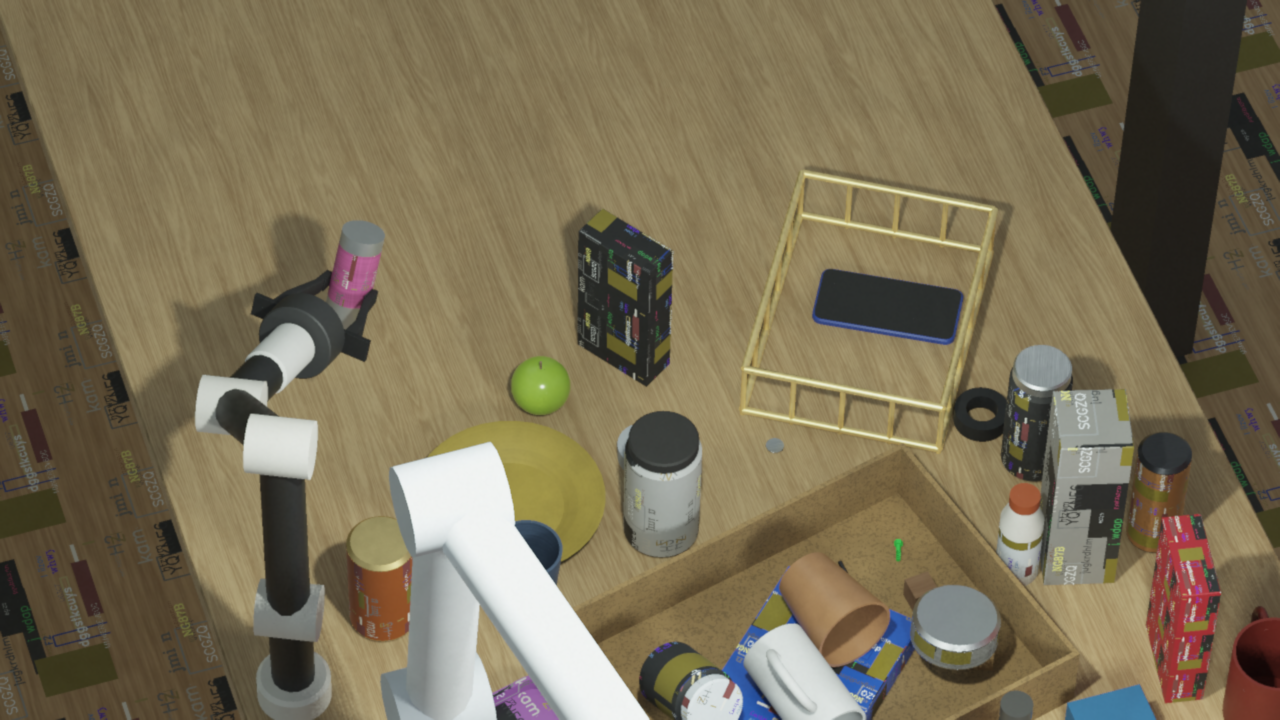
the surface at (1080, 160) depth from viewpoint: 21.8 ft.
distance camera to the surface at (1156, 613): 16.2 ft.
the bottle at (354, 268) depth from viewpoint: 16.4 ft.
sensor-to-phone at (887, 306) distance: 17.2 ft.
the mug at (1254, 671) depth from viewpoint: 16.3 ft.
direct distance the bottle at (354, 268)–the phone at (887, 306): 1.9 ft.
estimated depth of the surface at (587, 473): 16.7 ft.
